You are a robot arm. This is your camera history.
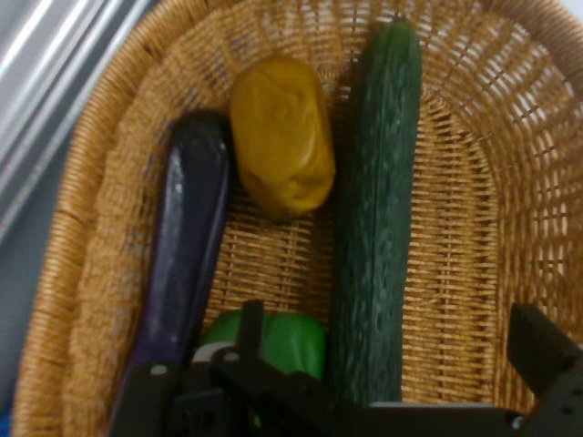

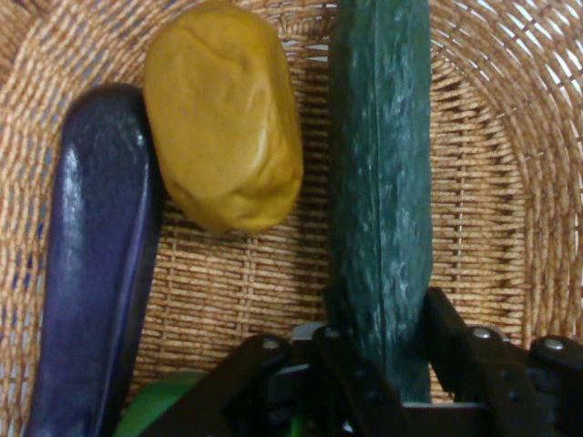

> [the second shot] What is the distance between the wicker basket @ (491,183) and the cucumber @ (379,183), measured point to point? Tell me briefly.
It comes to 9 cm.
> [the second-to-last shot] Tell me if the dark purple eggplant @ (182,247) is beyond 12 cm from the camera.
Yes
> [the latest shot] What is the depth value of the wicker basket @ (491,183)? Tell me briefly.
Roughly 23 cm.
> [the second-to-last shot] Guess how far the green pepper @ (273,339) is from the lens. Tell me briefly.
The camera is 25 cm from the green pepper @ (273,339).
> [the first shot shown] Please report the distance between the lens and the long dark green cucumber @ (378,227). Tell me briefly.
About 27 cm from the camera.
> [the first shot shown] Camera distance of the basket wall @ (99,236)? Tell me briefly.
That's 28 cm.
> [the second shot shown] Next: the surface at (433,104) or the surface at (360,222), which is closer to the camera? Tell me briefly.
Pretty sure it's the surface at (360,222).
